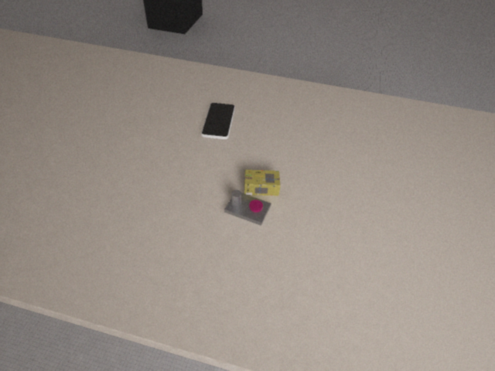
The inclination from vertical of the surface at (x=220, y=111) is 90 degrees.
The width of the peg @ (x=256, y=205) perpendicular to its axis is 0.029 meters.
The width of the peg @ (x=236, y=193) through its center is 0.020 meters.
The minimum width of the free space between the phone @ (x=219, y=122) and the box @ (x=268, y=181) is 0.151 meters.
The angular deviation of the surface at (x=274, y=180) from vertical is 90 degrees.
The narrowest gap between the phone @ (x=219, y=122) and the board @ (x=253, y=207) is 0.188 meters.
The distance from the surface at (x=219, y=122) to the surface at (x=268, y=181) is 0.268 meters.
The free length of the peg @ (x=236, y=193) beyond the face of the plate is 0.031 meters.
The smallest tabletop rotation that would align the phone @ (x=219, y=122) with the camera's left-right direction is 84 degrees.
